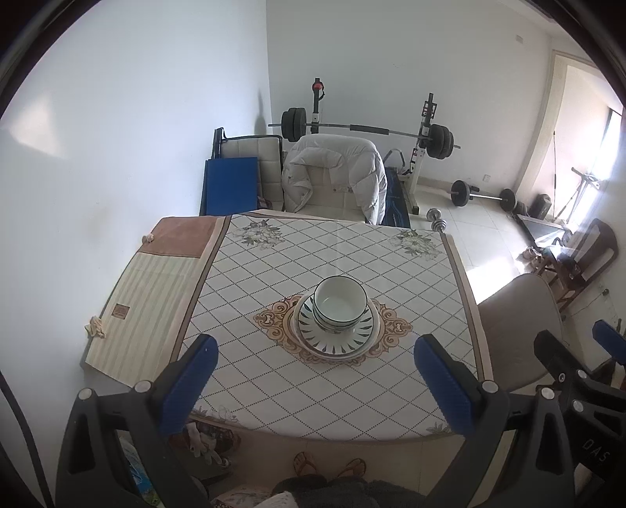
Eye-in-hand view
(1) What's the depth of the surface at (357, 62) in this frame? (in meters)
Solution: 1.460 m.
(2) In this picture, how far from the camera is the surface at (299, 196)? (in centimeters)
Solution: 125.6 cm.
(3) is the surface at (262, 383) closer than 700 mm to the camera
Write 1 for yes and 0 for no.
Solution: 1
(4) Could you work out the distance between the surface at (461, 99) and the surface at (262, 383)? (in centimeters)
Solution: 254.0 cm.
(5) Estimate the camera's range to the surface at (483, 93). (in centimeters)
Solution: 136.4 cm.
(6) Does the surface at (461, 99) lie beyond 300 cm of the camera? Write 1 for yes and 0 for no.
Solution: 0
